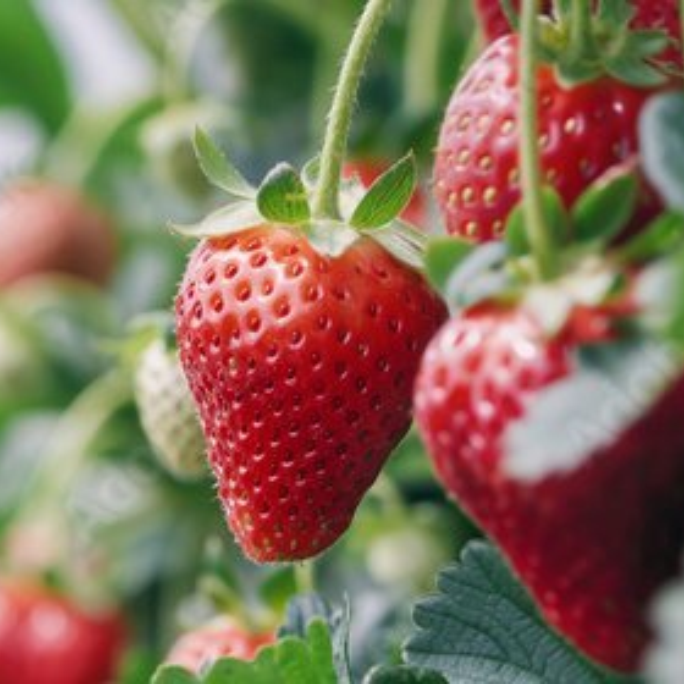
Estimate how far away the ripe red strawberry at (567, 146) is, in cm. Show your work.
Endpoints: (434, 197), (660, 198)
Real size ~ 2.6 cm
Size in pixels = sqrt((660 - 434)**2 + (198 - 197)**2) = 226 px
Focal length ~ 1990 px
Distance from the camera = focal length * real size / size in pixels = 1990 * 2.6 / 226 = 22.9 cm
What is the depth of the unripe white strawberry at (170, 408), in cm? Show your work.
Endpoints: (153, 339), (187, 479)
Real size ~ 2.3 cm
Size in pixels = sqrt((187 - 153)**2 + (479 - 339)**2) = 144 px
Distance from the camera = focal length * real size / size in pixels = 1990 * 2.3 / 144 = 31.8 cm
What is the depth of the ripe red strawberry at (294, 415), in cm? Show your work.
Endpoints: (288, 228), (288, 561)
Real size ~ 4.1 cm
Size in pixels = 561 - 228 = 333 px
Distance from the camera = focal length * real size / size in pixels = 1990 * 4.1 / 333 = 24.5 cm
